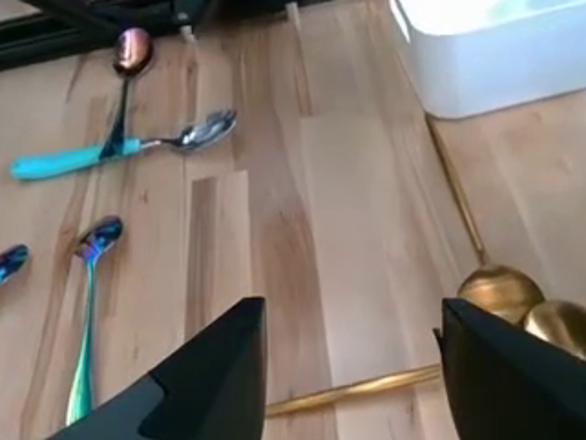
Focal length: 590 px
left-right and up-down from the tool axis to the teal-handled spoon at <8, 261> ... 0.224 m to the left; 0.123 m down.
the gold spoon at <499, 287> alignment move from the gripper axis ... 0.099 m to the right; 0.101 m down.
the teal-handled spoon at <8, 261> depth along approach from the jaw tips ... 0.287 m.
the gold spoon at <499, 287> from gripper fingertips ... 0.250 m.
